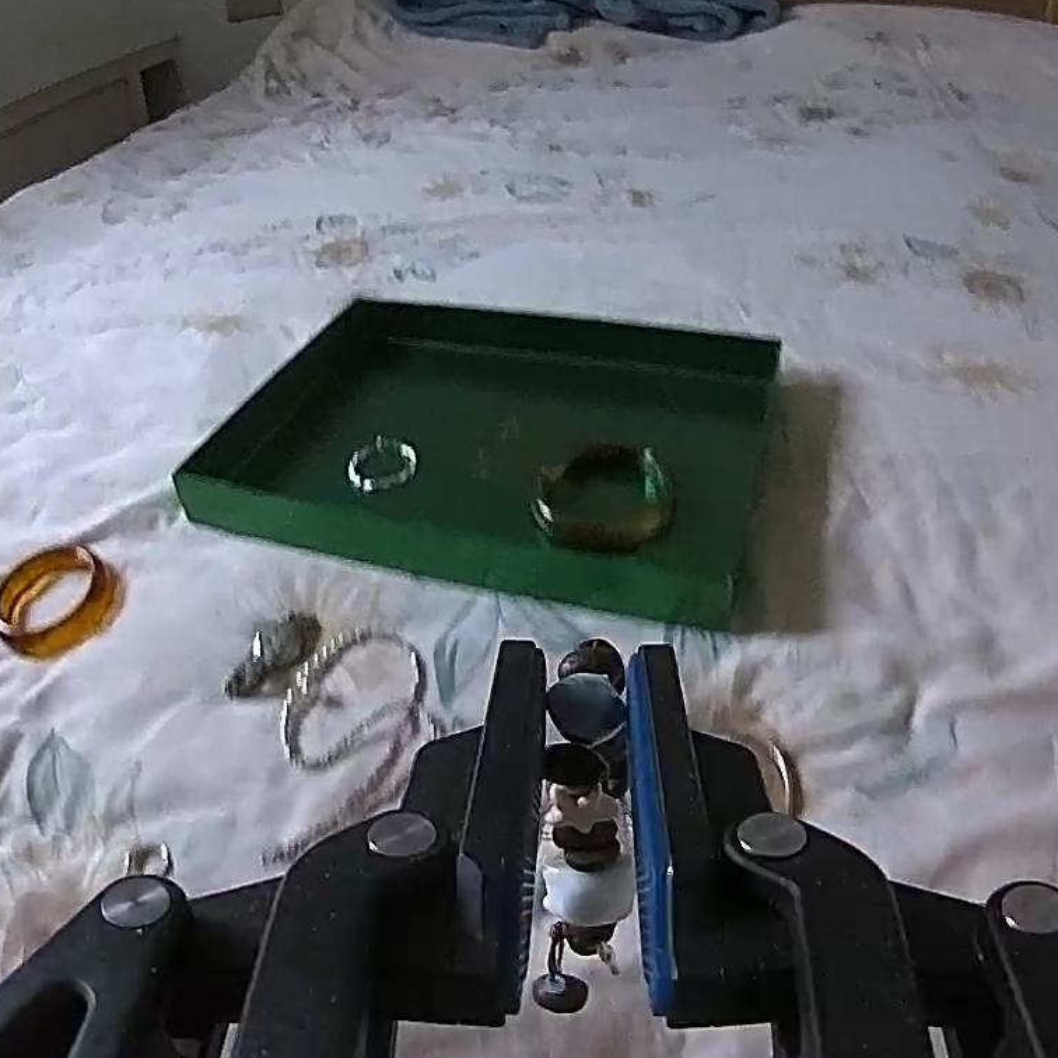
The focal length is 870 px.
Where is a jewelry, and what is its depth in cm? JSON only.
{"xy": [654, 507], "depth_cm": 43.7}
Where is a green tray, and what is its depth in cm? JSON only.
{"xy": [491, 393], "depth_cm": 54.6}
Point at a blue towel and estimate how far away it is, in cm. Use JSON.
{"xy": [686, 2], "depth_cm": 145.5}
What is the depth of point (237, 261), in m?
0.774
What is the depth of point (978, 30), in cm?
139.4
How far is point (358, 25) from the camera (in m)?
1.539
